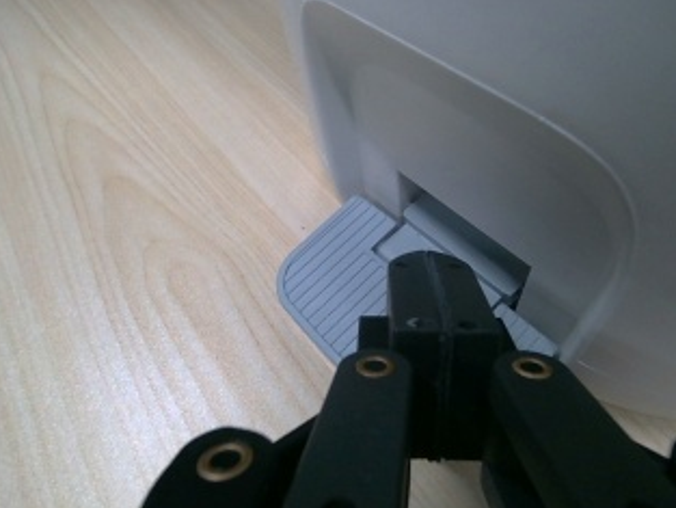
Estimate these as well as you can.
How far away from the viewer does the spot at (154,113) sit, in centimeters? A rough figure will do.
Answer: 19
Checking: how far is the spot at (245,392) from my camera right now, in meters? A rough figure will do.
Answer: 0.12
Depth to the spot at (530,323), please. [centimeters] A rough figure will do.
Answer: 9
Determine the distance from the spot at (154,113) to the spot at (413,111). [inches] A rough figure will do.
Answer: 5
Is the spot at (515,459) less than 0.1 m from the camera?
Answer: yep
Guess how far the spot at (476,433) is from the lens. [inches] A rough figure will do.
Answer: 3
